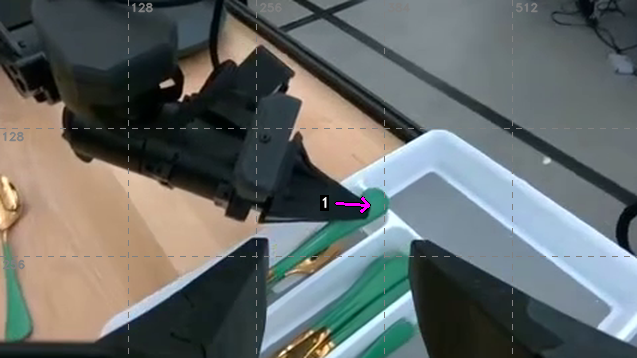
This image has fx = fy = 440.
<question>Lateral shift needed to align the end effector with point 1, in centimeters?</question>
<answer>3.8 right</answer>
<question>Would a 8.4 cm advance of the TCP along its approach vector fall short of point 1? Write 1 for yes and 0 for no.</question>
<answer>1</answer>
